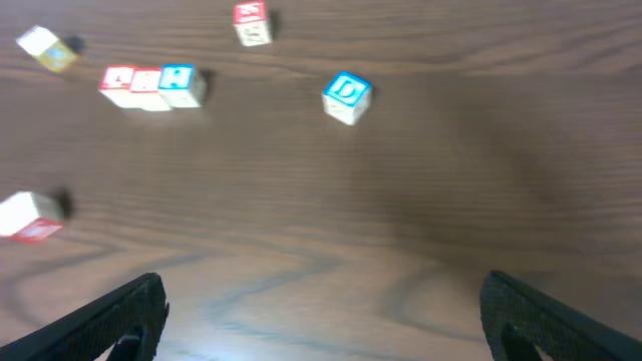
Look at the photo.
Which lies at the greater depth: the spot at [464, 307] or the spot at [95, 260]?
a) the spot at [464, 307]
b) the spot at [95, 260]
b
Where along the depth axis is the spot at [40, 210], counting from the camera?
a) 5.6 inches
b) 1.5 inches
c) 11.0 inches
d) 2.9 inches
c
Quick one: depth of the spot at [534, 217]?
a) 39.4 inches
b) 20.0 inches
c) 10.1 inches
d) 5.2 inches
c
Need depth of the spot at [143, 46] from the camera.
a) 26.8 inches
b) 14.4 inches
b
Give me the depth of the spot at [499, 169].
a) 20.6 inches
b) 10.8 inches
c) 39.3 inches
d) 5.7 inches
b
